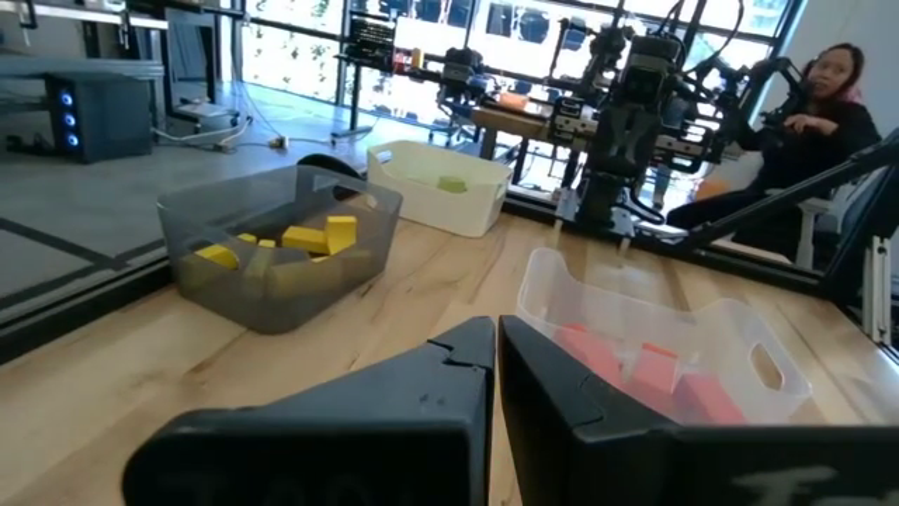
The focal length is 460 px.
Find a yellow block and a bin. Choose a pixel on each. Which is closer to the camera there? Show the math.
Yellow block: at (342, 224), depth ≈ 47.3 cm
Bin: at (273, 288), depth ≈ 34.2 cm
Comparison: 34.2 < 47.3
Closer to the camera: bin
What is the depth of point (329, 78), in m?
4.629
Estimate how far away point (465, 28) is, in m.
4.157
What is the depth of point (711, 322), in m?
0.406
